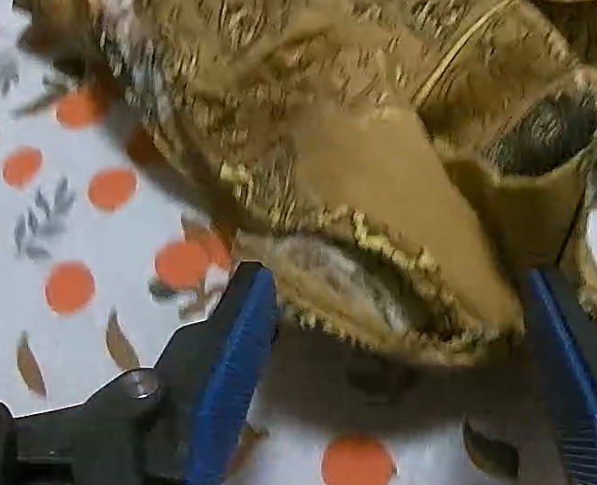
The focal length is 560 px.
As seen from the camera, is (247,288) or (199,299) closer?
(247,288)

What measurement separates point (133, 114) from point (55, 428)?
0.186 metres

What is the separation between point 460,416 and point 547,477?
3.5 cm

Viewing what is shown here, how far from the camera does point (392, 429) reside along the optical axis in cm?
17.0

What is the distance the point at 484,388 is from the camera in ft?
0.568

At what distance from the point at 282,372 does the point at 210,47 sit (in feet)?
0.363

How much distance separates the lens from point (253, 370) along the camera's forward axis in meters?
0.104

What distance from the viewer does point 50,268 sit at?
8.24 inches

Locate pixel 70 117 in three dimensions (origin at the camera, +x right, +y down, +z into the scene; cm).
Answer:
(-10.8, -5.3, 24.7)

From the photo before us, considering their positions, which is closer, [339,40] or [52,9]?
[339,40]

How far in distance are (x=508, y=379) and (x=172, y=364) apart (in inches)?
4.79

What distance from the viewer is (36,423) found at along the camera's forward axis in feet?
0.273

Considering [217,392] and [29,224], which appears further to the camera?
[29,224]

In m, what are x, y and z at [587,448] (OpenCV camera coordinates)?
(0.041, 0.033, 0.073)

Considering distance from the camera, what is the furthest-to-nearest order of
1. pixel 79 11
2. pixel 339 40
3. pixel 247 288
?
pixel 79 11, pixel 339 40, pixel 247 288

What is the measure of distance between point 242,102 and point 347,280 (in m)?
0.074

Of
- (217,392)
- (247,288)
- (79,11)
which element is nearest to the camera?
(217,392)

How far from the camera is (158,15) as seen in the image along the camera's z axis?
0.191 m

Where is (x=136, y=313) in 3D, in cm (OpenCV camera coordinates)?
(-5.8, 2.7, 19.8)

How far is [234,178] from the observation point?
174 mm

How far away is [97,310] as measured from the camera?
199 millimetres

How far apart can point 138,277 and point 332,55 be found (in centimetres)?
10.6

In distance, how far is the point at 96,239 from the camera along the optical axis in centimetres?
21.4
